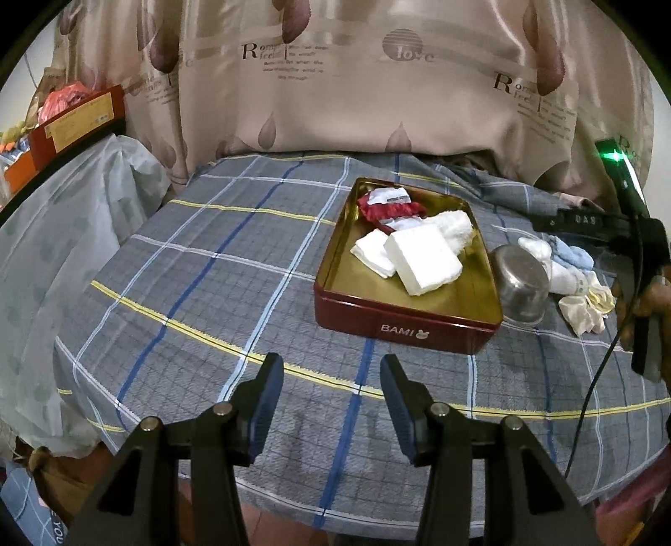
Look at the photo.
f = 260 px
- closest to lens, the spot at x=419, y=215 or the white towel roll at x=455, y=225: the white towel roll at x=455, y=225
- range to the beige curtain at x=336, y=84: 36.9 cm
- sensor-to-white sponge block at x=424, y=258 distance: 26.1 cm
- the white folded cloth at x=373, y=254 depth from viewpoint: 28.8 cm
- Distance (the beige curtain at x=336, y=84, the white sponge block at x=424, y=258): 37.7 cm
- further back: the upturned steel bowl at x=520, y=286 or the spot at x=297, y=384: the upturned steel bowl at x=520, y=286
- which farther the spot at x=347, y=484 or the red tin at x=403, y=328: the red tin at x=403, y=328
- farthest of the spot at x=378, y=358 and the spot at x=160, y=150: the spot at x=160, y=150
